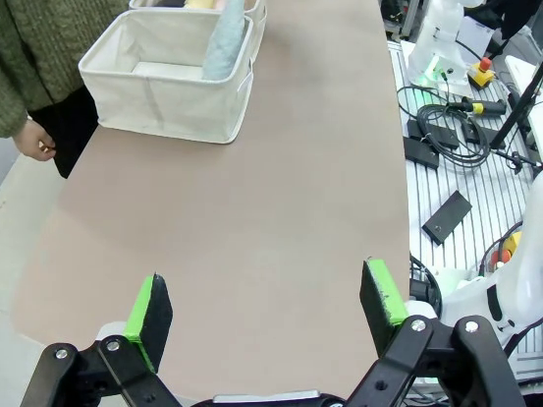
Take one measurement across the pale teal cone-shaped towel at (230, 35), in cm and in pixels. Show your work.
Actual size ≈ 5.1 cm
Opposite edges: (214, 30), (242, 39)
Size in the image = √((242 - 214)² + (39 - 30)²) = 29 px
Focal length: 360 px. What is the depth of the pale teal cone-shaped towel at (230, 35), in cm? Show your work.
Distance from the camera = focal length · actual size / size in the image = 360 · 5.1 / 29 = 63.3 cm
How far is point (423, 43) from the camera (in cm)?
92.3
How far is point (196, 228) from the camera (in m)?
0.54
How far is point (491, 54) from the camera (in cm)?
221.3
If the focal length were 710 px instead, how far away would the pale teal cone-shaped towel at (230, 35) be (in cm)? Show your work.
Distance from the camera = focal length · actual size / size in the image = 710 · 5.1 / 29 = 124.9 cm
